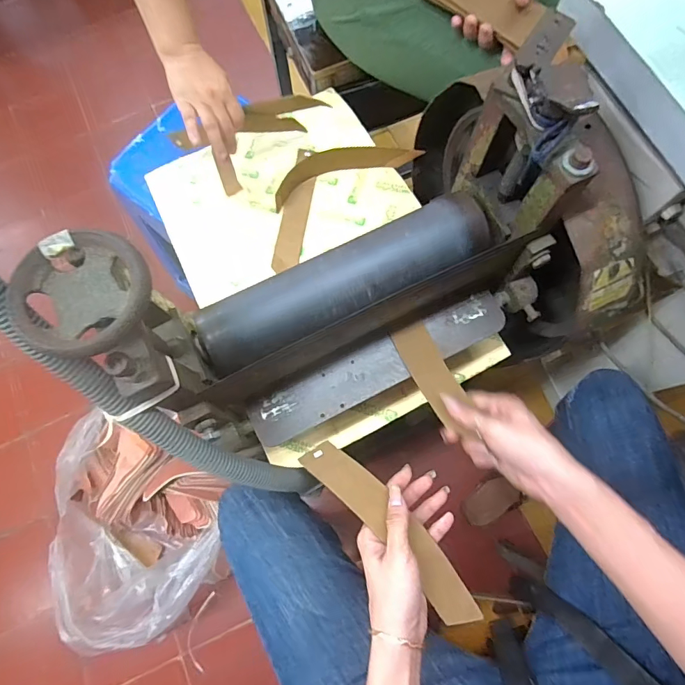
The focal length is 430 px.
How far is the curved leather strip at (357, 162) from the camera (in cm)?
63.7
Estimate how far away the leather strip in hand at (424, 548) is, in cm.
40.8
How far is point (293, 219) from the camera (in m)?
0.63
